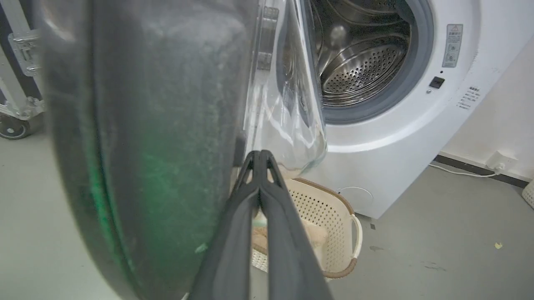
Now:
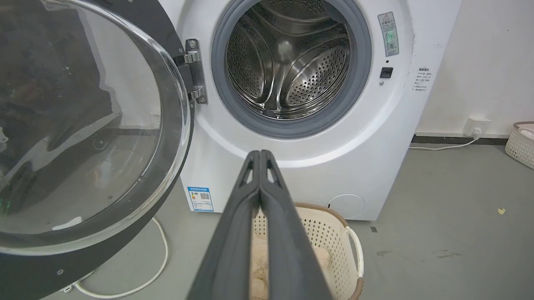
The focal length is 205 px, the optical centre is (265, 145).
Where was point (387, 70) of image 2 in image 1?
[438, 80]
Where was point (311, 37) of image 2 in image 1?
[368, 28]
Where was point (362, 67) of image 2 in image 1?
[415, 71]
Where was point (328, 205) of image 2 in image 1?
[338, 192]
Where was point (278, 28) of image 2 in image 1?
[337, 11]
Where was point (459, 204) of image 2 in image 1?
[459, 228]
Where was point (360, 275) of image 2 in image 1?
[355, 256]
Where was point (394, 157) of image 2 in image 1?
[416, 165]
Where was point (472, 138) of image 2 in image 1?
[493, 172]
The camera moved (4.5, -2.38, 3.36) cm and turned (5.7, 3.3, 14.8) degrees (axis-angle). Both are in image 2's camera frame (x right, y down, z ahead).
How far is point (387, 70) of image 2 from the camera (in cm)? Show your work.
In image 1: (438, 80)
Lens distortion: too large to triangulate
Estimated depth ≈ 42.0 cm
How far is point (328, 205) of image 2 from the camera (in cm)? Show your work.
In image 1: (338, 192)
Lens distortion: small
Corrected for the turn = (338, 192) rotated by (-5.7, -3.3, -14.8) degrees = (339, 194)
Disparity in x = 339 - 328 = 11 px
Pixels from centre = 339 - 265 = 74 px
Depth = (focal length * move right - pixels from centre * move ahead) / disparity = (205 * 4.5 - 74 * 3.36) / 11 = (922.5 - 248.64) / 11 = 673.86 / 11 = 61.3 cm
